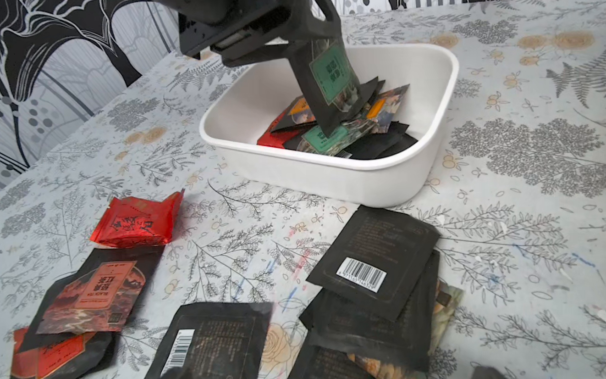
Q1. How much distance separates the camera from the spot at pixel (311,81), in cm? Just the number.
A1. 27.3

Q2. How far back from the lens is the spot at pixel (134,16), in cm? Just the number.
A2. 73.4

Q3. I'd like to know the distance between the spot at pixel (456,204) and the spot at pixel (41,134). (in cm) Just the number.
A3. 73.7

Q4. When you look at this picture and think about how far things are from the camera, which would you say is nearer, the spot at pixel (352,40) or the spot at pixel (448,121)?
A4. spot at pixel (448,121)

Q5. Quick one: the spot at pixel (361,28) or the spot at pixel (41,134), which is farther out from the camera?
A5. spot at pixel (41,134)

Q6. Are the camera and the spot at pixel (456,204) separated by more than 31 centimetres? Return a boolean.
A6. False

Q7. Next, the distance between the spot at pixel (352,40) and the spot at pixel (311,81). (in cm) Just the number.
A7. 27.6

